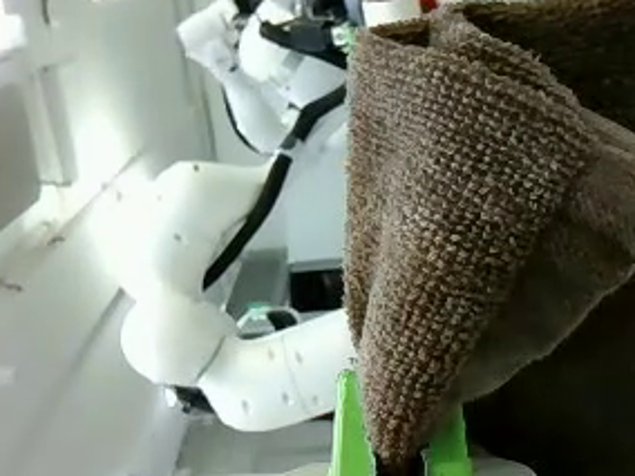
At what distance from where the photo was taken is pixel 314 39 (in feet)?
2.94

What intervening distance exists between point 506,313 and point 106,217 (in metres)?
4.13

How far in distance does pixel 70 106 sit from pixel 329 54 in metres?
3.17

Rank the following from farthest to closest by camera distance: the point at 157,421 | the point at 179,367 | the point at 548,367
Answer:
the point at 157,421 → the point at 179,367 → the point at 548,367

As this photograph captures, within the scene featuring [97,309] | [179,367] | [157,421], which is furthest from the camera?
[157,421]

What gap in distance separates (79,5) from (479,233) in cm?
423.0

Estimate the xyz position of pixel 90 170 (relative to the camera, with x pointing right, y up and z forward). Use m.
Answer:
(-1.129, 0.321, 3.945)

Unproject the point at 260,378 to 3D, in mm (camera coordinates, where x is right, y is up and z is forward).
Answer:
(-69, -170, 976)

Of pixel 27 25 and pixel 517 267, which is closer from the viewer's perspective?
pixel 517 267

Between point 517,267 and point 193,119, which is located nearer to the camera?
point 517,267

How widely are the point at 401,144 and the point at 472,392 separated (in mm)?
37

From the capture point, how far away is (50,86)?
3592mm

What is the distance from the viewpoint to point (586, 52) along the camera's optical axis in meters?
0.12

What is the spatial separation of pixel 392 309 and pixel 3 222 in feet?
10.49

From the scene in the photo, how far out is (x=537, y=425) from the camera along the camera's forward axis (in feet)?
0.45

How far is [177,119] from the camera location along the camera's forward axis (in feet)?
17.76

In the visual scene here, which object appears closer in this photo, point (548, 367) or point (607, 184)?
point (607, 184)

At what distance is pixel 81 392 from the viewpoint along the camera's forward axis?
139.22 inches

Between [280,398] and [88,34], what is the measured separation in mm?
3548

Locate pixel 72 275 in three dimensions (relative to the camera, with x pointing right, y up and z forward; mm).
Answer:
(-1122, -184, 3633)

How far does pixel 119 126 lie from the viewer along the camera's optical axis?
442.3 centimetres

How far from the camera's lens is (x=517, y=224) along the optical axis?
10.6 centimetres

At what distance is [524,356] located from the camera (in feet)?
0.38
